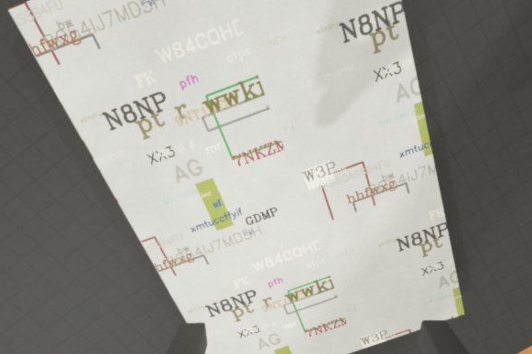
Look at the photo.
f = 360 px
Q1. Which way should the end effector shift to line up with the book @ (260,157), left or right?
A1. left

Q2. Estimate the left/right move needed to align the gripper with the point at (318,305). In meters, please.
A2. right: 0.010 meters

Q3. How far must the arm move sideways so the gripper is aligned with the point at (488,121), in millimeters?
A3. right: 98 millimeters

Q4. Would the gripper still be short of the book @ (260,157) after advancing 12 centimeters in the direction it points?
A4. no

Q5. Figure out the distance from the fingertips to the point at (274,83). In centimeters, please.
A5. 10.6 centimeters

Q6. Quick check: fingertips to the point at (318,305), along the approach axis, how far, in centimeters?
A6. 7.4 centimeters

